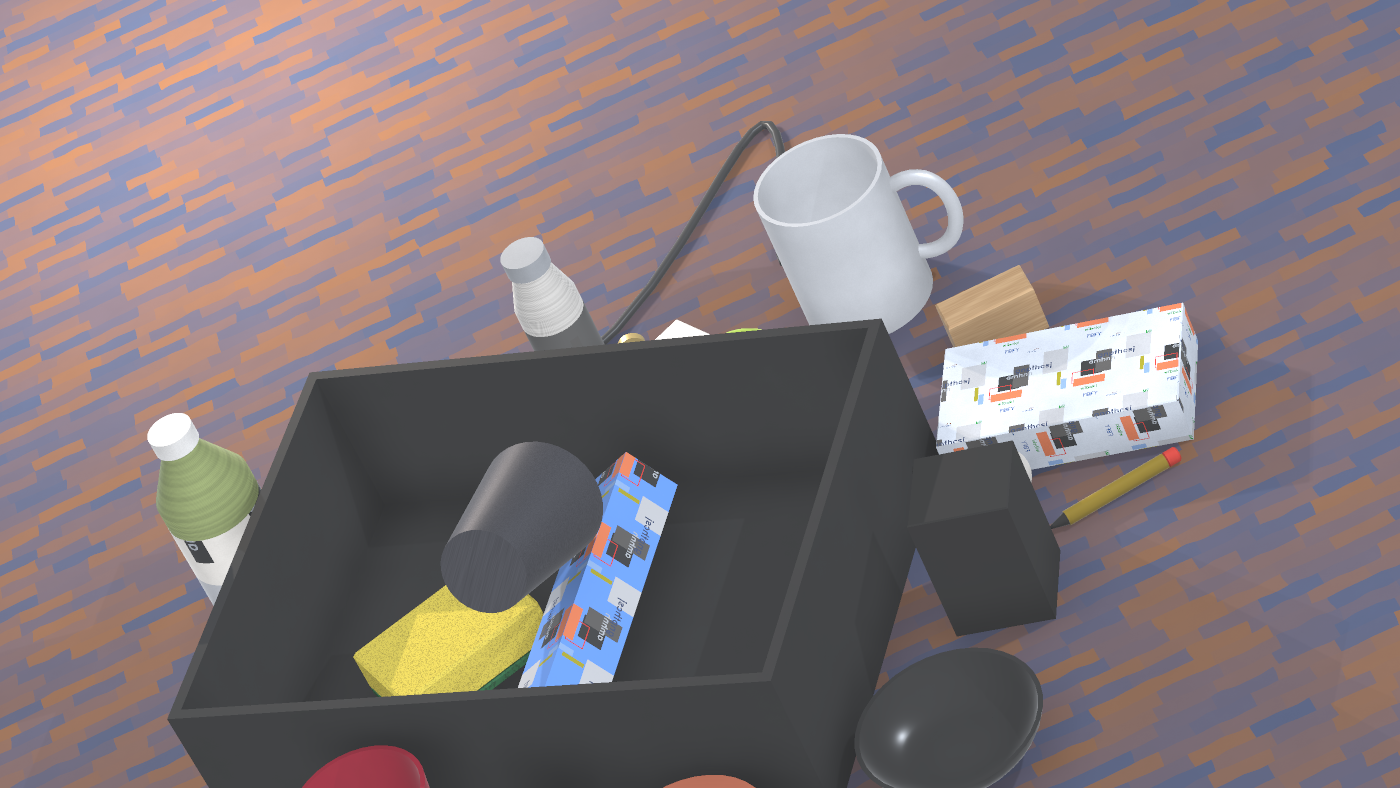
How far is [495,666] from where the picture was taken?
3.162 metres

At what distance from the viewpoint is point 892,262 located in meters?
3.264

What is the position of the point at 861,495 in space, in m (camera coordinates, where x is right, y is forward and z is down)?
(0.098, 3.058, 0.061)

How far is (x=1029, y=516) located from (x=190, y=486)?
1.797 feet

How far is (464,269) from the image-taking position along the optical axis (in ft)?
11.482

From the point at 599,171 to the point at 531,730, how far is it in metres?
0.639

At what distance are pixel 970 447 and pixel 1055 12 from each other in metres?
0.455

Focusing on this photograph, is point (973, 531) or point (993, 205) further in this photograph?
point (993, 205)

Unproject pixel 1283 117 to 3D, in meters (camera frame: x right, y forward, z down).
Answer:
(0.381, 3.309, -0.181)

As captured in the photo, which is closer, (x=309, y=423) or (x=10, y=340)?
(x=309, y=423)

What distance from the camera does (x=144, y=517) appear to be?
3424mm

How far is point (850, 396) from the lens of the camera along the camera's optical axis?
3068mm

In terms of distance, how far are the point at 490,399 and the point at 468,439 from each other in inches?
1.75

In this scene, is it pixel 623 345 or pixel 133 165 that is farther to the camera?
pixel 133 165

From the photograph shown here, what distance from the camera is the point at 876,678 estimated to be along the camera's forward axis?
305.6 cm

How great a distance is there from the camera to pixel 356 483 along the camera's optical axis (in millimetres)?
3305

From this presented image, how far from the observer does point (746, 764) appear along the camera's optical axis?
2.970 meters
